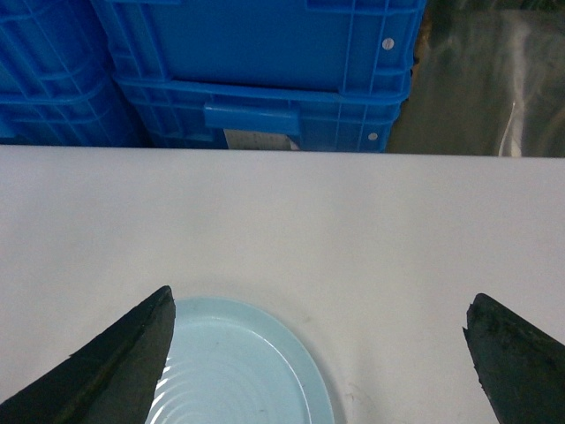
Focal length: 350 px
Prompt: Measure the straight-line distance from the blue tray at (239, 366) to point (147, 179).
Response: Around 214 mm

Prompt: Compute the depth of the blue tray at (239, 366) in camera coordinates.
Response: Around 255 mm

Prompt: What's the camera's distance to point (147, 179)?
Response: Around 366 mm

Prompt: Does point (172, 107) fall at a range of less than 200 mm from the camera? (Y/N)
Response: N

